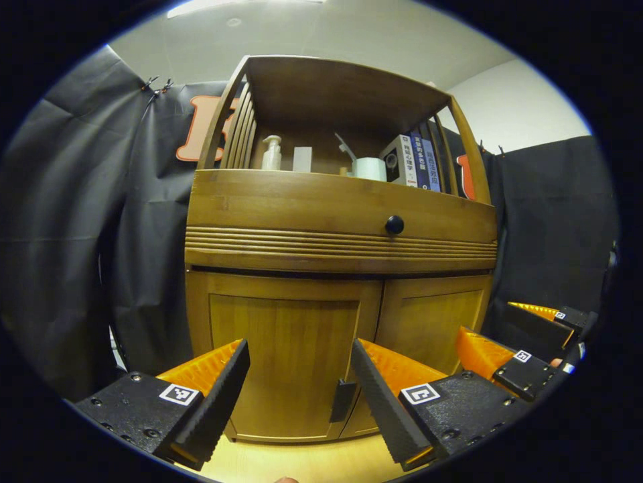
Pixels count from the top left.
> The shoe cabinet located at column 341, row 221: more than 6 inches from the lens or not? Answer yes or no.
Yes
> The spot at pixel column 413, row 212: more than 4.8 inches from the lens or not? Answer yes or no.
Yes
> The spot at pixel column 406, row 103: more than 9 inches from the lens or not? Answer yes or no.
Yes
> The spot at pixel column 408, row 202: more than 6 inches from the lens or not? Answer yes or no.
Yes
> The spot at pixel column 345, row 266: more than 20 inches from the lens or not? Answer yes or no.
No
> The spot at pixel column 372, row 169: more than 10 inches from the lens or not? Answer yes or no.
Yes
